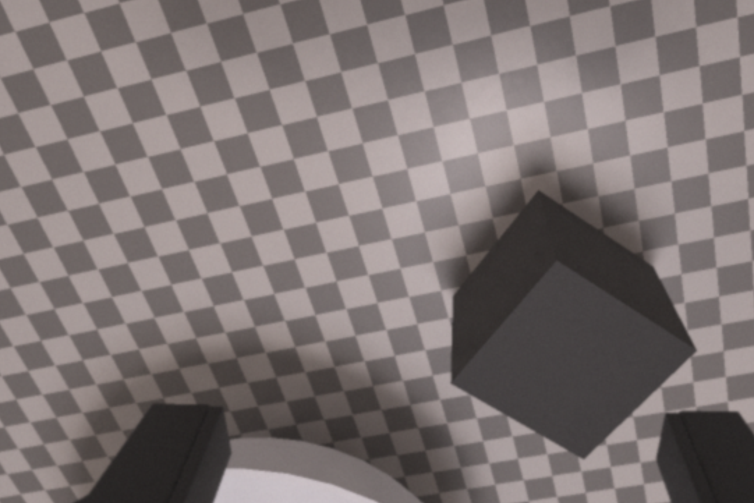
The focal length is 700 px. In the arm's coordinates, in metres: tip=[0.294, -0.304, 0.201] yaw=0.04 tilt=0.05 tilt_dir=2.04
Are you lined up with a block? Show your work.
Block: at (563, 329)
Where the gripper would land: (452, 168)
Error right in the picture ≈ 0.031 m
Error up in the picture ≈ -0.026 m
Picture right, in the arm's axes = (cos(yaw), sin(yaw)) = (cos(0.04), sin(0.04)) = (0.999, 0.040)
Picture up, in the arm's axes = (-sin(yaw), cos(yaw)) = (-0.040, 0.999)
Move = error right × picture right + error up × picture up = 0.031 × (0.999, 0.040) + (-0.026) × (-0.040, 0.999) = (0.032, -0.025) m
Goal = tip + move = (0.294, -0.304) + (0.032, -0.025) = (0.326, -0.329) m
Length of the move = √(0.032² + (-0.025)²) = 0.041 m
Lined up (within 0.02 m)? 0.041 ≥ 0.02, so no
